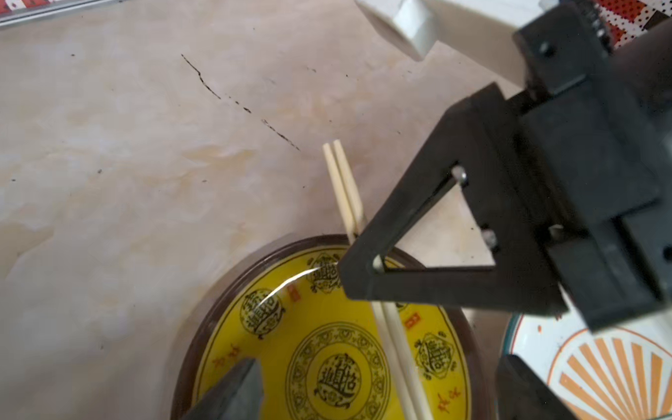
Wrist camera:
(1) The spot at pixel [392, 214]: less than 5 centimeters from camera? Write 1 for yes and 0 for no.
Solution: 0
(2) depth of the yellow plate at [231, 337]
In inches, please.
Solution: 7.3 inches
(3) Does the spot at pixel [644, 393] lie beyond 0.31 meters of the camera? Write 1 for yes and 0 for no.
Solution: 0
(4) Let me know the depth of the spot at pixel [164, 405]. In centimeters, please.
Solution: 17.8 centimeters
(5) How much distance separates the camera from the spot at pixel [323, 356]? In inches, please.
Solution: 7.4 inches
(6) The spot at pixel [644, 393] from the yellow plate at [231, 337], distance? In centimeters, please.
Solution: 24.0 centimeters
